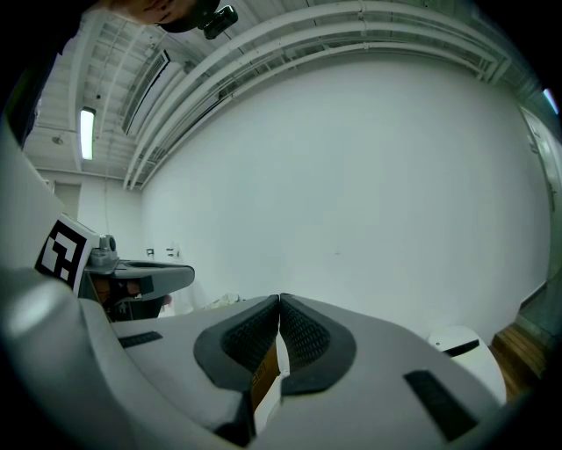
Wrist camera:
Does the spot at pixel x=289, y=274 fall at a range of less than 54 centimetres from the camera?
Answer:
no
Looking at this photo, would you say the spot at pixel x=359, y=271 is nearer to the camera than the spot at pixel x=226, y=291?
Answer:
yes
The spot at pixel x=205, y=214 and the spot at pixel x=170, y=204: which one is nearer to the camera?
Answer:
the spot at pixel x=205, y=214
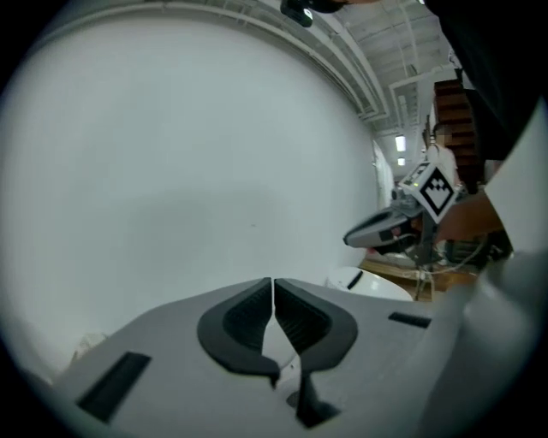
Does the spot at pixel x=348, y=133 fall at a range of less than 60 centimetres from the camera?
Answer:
no
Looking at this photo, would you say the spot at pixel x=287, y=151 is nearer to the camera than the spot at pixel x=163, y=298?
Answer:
no
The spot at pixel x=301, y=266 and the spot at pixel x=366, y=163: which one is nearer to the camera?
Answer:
the spot at pixel x=301, y=266
